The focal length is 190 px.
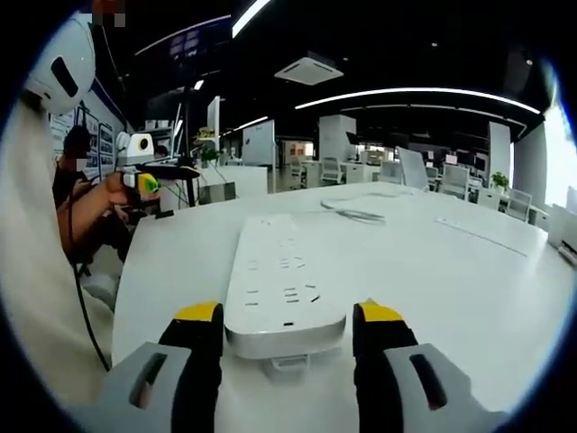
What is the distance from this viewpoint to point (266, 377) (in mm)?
85

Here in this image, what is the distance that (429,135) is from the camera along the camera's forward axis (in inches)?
172.09

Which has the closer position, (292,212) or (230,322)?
(230,322)

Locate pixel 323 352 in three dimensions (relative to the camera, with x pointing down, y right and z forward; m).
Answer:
(0.090, 0.024, 0.104)

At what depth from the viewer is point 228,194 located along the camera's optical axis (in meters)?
2.04

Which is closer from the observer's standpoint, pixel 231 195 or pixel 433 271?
pixel 433 271

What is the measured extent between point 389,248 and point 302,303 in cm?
20.2

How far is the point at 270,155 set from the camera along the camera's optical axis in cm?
232.7

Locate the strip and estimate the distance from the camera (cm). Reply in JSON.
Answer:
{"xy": [281, 289], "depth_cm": 11.9}

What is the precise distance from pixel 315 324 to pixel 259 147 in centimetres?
269.3

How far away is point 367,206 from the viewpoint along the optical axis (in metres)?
0.48

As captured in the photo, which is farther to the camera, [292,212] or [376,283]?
[292,212]

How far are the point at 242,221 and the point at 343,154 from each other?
6.00 m

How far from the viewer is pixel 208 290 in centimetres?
16.5

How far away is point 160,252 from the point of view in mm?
228

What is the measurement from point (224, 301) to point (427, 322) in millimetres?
182

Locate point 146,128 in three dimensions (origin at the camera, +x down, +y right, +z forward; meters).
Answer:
(-2.251, -3.508, 3.349)

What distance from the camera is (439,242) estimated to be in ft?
0.84
